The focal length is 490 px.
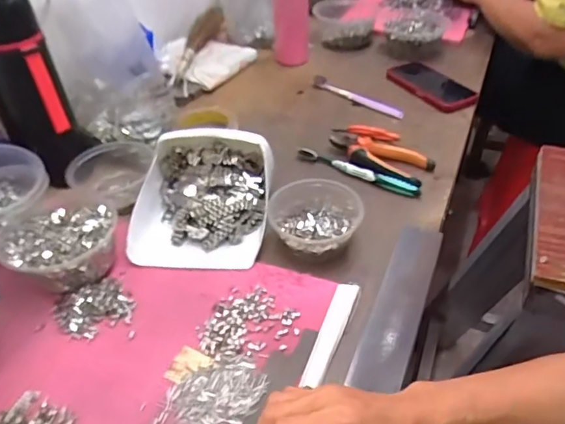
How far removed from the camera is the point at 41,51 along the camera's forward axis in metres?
0.582

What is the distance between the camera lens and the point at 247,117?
2.621 feet

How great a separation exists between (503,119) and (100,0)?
1.084 meters

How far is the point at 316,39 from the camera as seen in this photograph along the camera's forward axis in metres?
1.003

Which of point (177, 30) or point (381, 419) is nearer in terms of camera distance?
point (381, 419)

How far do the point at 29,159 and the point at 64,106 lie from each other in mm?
85

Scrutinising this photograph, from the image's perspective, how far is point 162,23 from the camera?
1.257 metres

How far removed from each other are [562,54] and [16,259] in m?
1.014

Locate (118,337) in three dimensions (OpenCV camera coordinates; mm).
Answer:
(-158, 121, 485)

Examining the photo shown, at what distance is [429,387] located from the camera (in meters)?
0.396

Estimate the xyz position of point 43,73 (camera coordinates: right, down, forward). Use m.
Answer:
(-0.273, -0.159, 0.582)

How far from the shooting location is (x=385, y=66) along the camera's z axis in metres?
1.009

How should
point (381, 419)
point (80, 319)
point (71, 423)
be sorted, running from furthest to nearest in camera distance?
point (80, 319), point (71, 423), point (381, 419)

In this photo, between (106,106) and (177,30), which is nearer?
(106,106)

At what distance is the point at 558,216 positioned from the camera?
63.9 centimetres

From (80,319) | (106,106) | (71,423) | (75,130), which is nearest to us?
(71,423)

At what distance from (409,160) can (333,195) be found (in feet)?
0.540

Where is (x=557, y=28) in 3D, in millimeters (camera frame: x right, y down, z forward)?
(524, -350, 902)

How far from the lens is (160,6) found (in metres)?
1.199

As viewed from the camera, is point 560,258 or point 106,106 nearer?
point 560,258

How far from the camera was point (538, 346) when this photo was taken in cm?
64.0

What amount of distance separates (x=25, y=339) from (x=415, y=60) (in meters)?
0.775

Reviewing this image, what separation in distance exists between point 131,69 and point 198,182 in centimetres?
22.3
